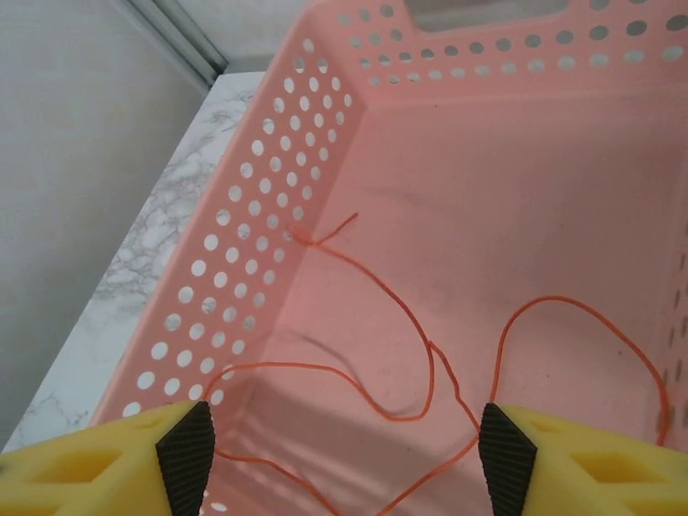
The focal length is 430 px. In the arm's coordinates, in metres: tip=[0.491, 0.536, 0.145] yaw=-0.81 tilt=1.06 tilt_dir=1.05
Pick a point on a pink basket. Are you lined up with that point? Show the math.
Pink basket: at (258, 247)
Going straight down, the gripper lands at: (469, 465)
Gap right in the image: about -0.095 m
Gap up in the image: about 0.114 m
Image right, in the arm's axes = (cos(yaw), sin(yaw)) = (cos(-0.81), sin(-0.81)) = (0.689, -0.724)
Image up, in the arm's axes = (-sin(yaw), cos(yaw)) = (0.724, 0.689)
Move = gap right * image right + gap up * image up = -0.095 * (0.689, -0.724) + 0.114 * (0.724, 0.689) = (0.017, 0.147) m
Goal = tip + move = (0.491, 0.536) + (0.017, 0.147) = (0.508, 0.683) m
Length of the move = sqrt(0.017^2 + 0.147^2) = 0.148 m
Lined up (within 0.02 m)? 0.148 >= 0.02, so no
